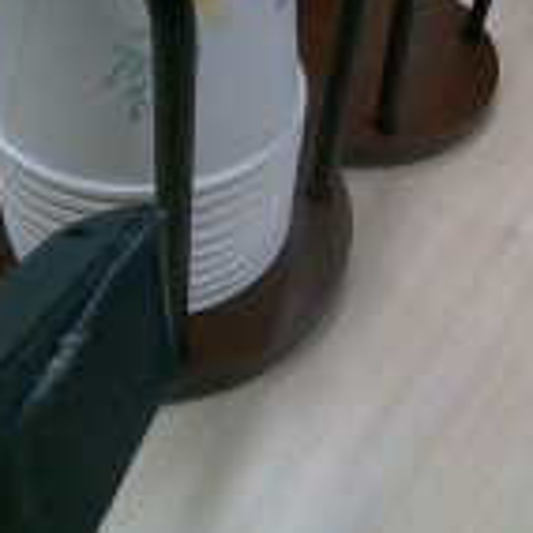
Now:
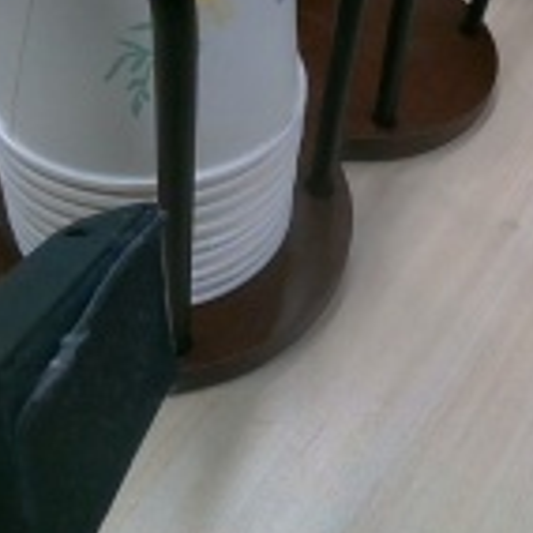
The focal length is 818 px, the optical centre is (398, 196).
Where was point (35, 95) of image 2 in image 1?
[32, 102]
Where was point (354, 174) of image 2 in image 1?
[354, 181]
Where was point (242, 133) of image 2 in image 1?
[240, 140]
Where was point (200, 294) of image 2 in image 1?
[198, 302]
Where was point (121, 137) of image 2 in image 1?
[119, 143]
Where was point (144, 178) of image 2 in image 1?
[142, 185]
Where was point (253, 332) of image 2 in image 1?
[251, 340]
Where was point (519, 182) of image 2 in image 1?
[520, 189]
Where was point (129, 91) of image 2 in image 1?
[127, 98]
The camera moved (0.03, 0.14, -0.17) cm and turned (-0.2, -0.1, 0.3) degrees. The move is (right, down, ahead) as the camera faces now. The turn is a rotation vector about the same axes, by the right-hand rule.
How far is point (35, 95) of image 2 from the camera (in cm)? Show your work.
Match in image 1: (32, 102)
Lens distortion: small
With the camera's turn undone = (32, 102) rotated by (0.2, 0.1, -0.3) degrees = (33, 101)
Shift in y = 101 - 95 = 6 px, too small to triangulate
Depth ~ 15.6 cm
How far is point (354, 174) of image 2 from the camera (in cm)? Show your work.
Match in image 1: (354, 181)
Lens distortion: small
With the camera's turn undone = (354, 181) rotated by (0.2, 0.1, -0.3) degrees = (355, 178)
Shift in y = 178 - 174 = 4 px, too small to triangulate
Depth ~ 25.8 cm
